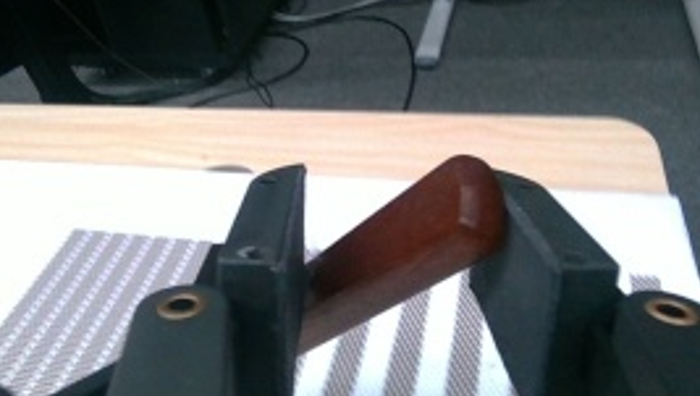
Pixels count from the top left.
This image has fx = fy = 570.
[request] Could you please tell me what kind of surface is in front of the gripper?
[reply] A light wood table with a white covering and a patterned mat
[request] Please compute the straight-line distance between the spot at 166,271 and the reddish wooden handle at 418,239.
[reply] 8.2 inches.
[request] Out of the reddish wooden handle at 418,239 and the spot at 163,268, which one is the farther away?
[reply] The spot at 163,268.
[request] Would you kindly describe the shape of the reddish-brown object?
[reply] Long and bar-like, with a rounded end
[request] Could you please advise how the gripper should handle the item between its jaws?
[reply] Close the jaws gently and evenly on its sides so that it doesn't twist or slip.
